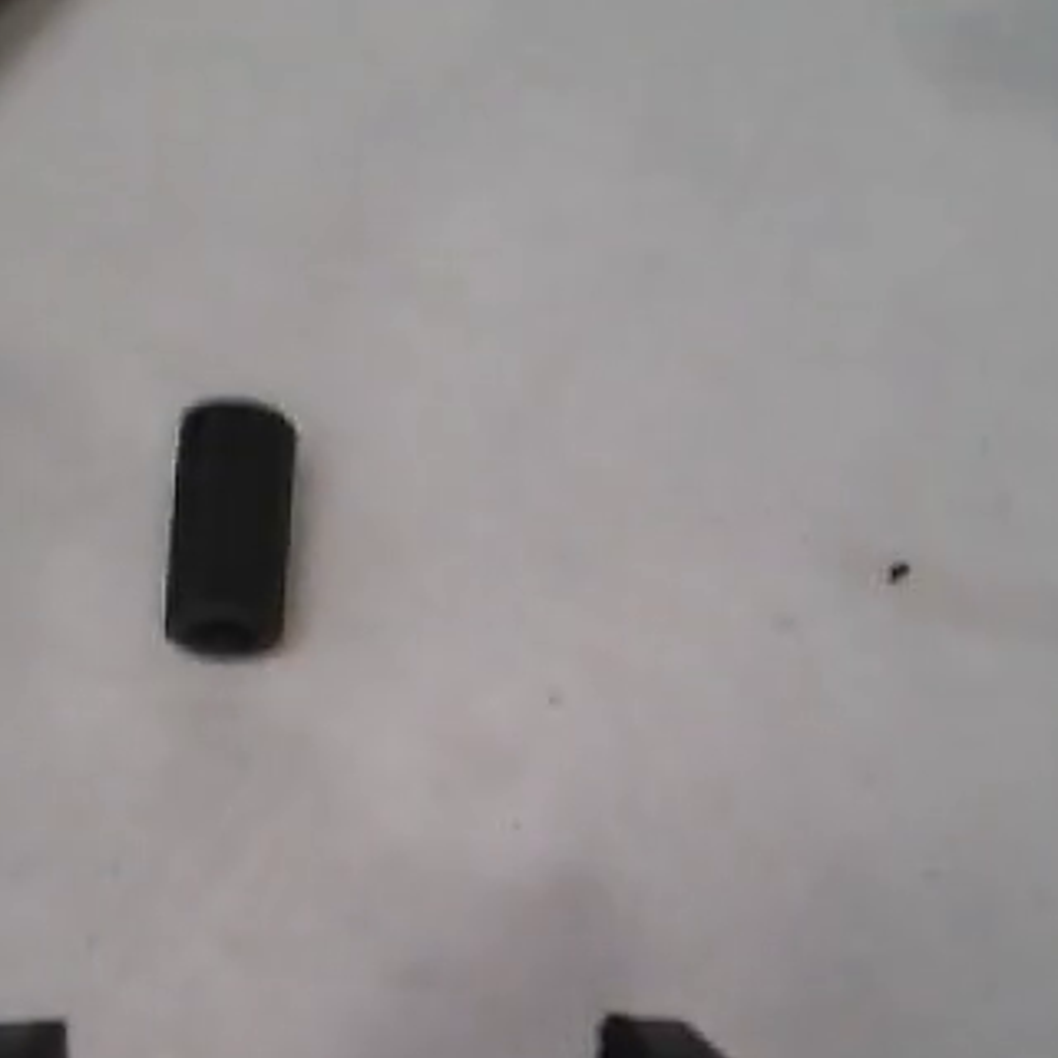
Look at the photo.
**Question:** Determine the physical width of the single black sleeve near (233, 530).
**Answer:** 18 mm

